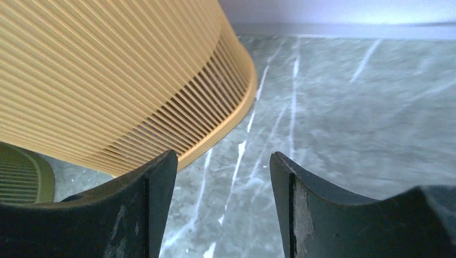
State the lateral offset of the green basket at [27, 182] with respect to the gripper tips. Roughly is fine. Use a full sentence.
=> Compared with the fingertips, the green basket sits off to the side by 28 cm left.
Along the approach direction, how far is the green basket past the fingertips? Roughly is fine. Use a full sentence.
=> Along the tool axis, the green basket sits beyond the tool tip by 7 cm.
